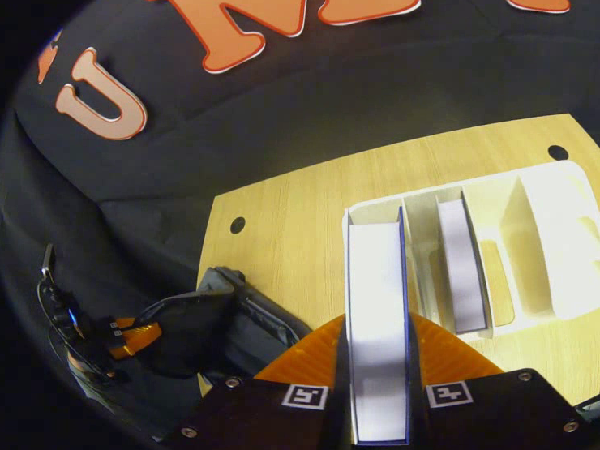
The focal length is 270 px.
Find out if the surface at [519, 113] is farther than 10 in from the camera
Yes

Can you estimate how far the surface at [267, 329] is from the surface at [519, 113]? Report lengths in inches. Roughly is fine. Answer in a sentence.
The distance separating the surface at [519, 113] and the surface at [267, 329] is roughly 32 in.

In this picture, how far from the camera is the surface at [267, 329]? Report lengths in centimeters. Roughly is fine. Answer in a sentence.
The distance from the camera to the surface at [267, 329] is 50 cm.

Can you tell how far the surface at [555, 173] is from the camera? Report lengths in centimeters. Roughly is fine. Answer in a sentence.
Measured from the camera, the surface at [555, 173] is 20 cm away.

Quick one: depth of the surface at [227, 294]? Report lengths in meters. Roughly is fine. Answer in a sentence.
The depth of the surface at [227, 294] is 0.52 m.

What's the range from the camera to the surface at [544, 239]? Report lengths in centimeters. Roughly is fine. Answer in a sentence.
From the lens, the surface at [544, 239] is about 21 cm away.

